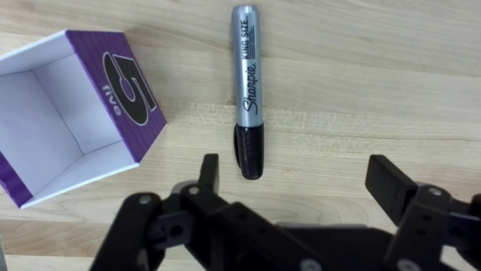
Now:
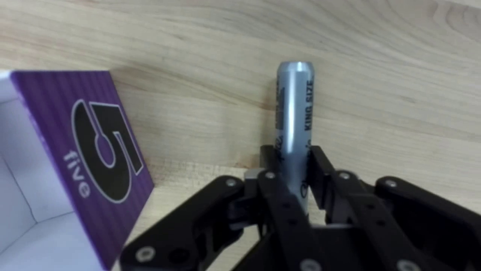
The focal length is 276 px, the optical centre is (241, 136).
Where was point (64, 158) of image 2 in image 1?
[103, 88]
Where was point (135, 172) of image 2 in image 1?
[150, 109]
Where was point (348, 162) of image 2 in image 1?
[318, 95]
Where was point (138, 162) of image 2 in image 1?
[152, 102]
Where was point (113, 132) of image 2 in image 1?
[131, 78]
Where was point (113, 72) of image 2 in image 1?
[126, 33]
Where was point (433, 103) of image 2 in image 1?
[388, 41]
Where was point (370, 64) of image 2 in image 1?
[331, 11]
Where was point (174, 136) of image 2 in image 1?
[177, 81]
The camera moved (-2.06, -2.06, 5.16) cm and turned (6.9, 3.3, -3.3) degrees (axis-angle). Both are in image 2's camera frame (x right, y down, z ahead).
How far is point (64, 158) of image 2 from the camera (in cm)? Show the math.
Match in image 1: (103, 88)
Lens distortion: small
Without the rotation = (103, 88) rotated by (-6.9, -3.3, 3.3) degrees = (87, 112)
Disparity in y = 112 - 158 = -46 px
Pixels from centre = 112 - 136 = -24 px
Depth = (focal length * move down - pixels from centre * move ahead) / disparity = (276 * (-2.06) - (-24) * 5.16) / (-46) = (-568.56 - (-123.84)) / (-46) = -444.72 / (-46) = 9.7 cm
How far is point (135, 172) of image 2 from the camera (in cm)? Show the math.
Match in image 1: (150, 109)
Lens distortion: small
Without the rotation = (150, 109) rotated by (-6.9, -3.3, 3.3) degrees = (133, 136)
Disparity in y = 136 - 172 = -36 px
Pixels from centre = 136 - 136 = 0 px
Depth = (focal length * move down - pixels from centre * move ahead) / disparity = (276 * (-2.06) - 0 * 5.16) / (-36) = (-568.56 - 0) / (-36) = -568.56 / (-36) = 15.8 cm
